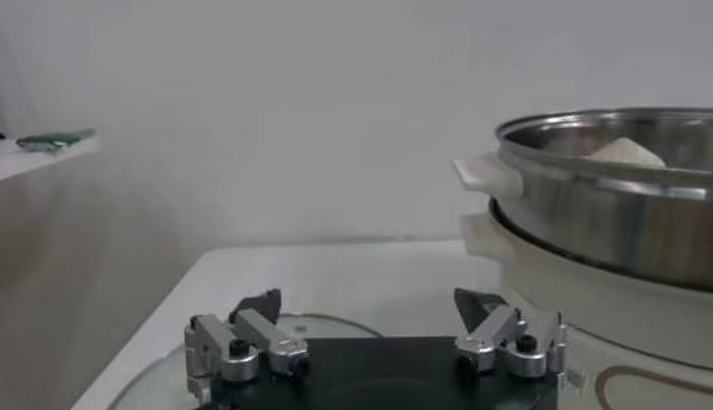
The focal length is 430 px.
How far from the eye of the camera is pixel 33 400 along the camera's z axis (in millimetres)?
861

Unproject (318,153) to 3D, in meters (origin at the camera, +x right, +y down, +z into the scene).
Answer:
(-0.061, -0.081, 0.681)

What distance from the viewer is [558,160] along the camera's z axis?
295mm

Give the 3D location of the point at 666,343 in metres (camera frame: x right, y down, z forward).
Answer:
(0.197, 0.088, 0.279)

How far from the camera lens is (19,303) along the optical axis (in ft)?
2.60

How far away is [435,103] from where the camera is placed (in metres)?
0.65

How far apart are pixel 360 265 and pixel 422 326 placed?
0.17 meters

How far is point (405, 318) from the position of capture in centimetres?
50.6

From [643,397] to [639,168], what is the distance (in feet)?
0.51

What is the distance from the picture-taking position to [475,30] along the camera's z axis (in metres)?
0.61

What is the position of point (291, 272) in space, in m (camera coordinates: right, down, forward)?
(-0.094, 0.098, 0.631)

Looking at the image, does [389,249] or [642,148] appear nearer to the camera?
[642,148]

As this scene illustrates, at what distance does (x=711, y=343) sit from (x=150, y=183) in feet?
2.37

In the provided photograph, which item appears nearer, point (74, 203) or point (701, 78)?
point (701, 78)

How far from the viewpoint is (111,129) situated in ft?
2.25

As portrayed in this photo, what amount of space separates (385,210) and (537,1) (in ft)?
1.22

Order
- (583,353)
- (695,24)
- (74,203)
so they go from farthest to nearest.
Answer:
(74,203), (695,24), (583,353)

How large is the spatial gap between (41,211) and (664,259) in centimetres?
87.3

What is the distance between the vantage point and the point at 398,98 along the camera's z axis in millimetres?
649

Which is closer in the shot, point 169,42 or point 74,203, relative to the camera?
point 169,42

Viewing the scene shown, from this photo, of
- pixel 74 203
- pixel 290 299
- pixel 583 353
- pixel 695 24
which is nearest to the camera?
pixel 583 353

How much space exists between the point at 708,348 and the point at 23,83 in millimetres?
892

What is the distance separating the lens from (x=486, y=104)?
0.65m
